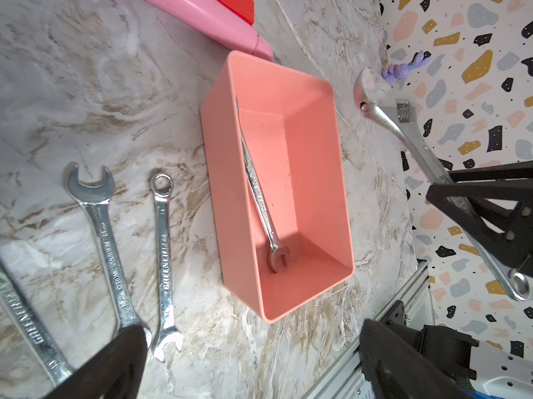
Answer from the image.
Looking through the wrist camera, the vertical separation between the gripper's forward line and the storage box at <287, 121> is 1.7 inches up.
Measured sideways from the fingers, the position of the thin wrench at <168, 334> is 3.4 inches to the left.
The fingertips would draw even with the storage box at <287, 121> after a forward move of 11.4 inches.
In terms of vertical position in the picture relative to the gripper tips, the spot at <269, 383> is further down.
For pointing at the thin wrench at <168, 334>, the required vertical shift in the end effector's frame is down.
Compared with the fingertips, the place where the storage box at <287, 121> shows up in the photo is higher.
